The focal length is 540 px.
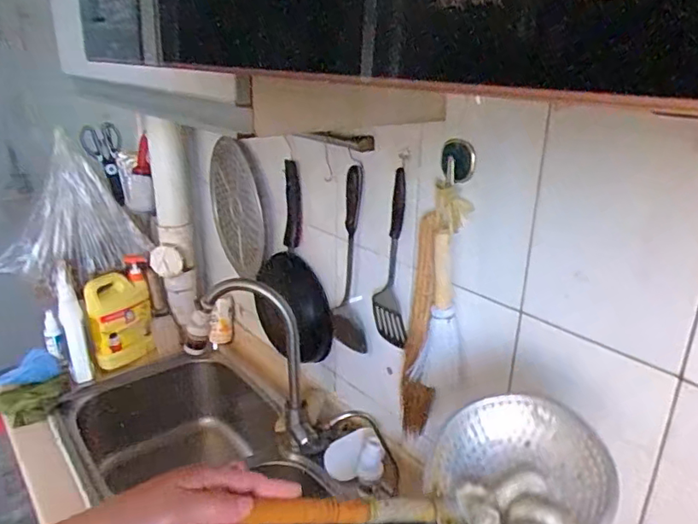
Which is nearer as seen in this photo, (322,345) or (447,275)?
(447,275)

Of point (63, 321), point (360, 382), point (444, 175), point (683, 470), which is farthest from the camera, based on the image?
point (63, 321)

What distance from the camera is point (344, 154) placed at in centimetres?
90.9

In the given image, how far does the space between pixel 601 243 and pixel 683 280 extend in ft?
0.301

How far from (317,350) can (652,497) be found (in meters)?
0.644

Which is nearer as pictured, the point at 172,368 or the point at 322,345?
the point at 322,345

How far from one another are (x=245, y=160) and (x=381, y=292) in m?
0.434

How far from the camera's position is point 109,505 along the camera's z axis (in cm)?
39.6

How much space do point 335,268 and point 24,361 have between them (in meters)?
0.780

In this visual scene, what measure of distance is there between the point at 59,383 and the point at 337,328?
2.060ft

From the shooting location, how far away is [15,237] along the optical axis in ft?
4.035

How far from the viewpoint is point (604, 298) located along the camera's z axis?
64.2 centimetres

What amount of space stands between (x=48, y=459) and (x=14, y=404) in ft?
0.442

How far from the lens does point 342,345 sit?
106.4cm

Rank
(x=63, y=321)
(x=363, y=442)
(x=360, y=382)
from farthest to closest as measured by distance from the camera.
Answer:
(x=63, y=321)
(x=360, y=382)
(x=363, y=442)

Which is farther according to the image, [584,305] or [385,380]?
[385,380]

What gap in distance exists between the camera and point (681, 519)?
64.0cm

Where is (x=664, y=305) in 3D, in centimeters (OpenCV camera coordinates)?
(34.3, 4.7, 59.2)

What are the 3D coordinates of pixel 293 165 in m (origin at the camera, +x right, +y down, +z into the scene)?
(-0.107, -0.183, 1.040)

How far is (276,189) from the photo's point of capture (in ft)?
3.746

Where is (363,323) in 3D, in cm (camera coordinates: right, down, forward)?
(2.7, 11.0, 97.9)

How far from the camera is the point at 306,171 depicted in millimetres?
1030

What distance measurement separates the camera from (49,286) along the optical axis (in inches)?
48.17
